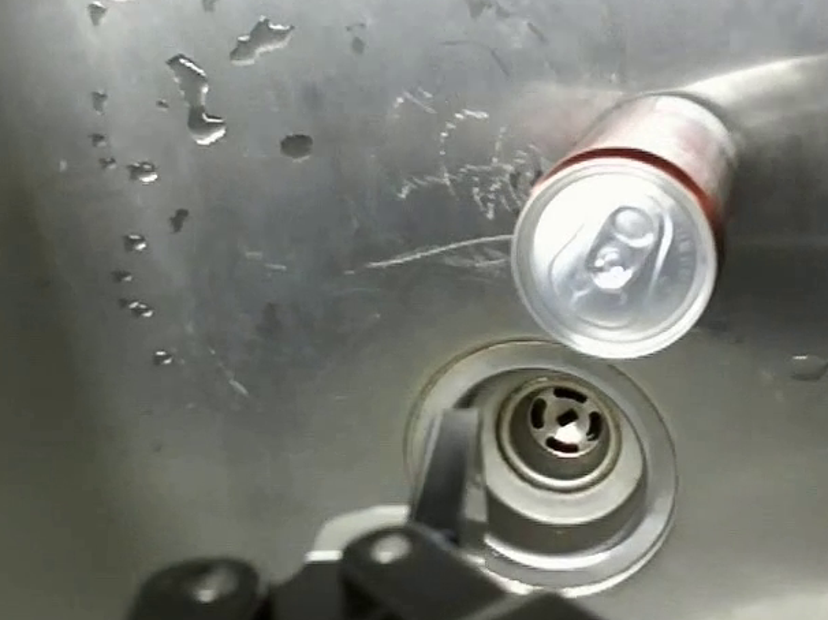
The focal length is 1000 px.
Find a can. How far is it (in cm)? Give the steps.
Position in the image: (618, 231)
Edges: (525, 207), (719, 239)
Span in pixels = sqrt((719 - 525)^2 + (239 - 207)^2) = 197 px
Physical span: about 5.0 cm
Depth = focal length * physical span / span in pixels = 1000 * 5.0 / 197 = 25.4 cm
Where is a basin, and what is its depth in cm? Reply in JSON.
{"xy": [133, 108], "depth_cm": 36.0}
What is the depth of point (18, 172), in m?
0.342
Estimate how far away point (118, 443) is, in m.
0.385
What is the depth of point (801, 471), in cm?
37.9
